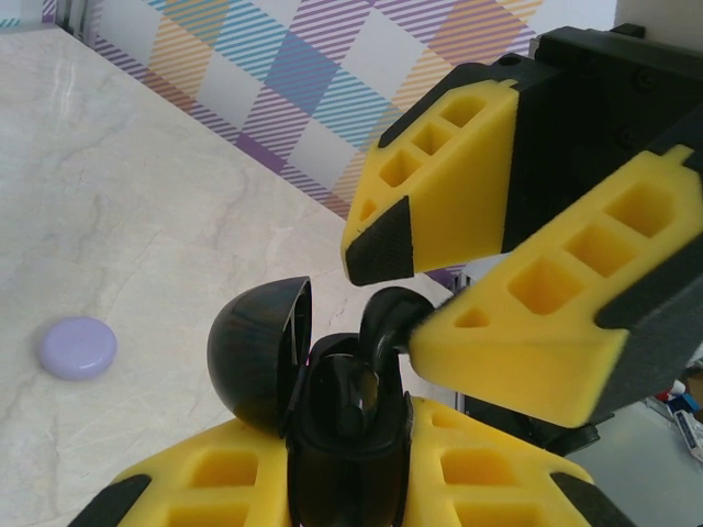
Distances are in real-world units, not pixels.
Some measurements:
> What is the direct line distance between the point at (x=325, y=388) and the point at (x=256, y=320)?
~0.7in.
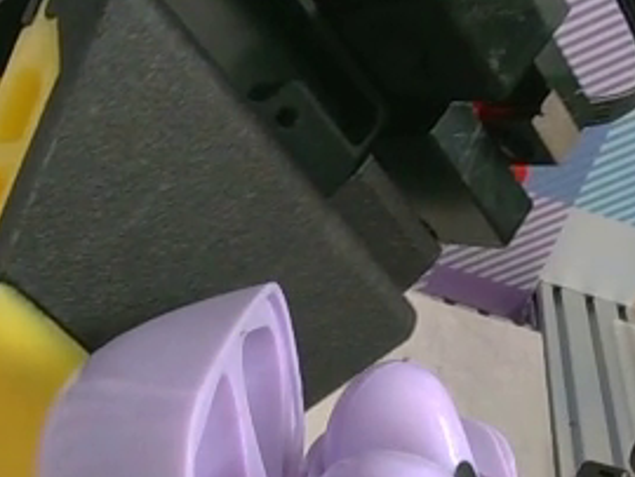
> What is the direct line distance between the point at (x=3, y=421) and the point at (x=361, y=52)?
~2.5in.
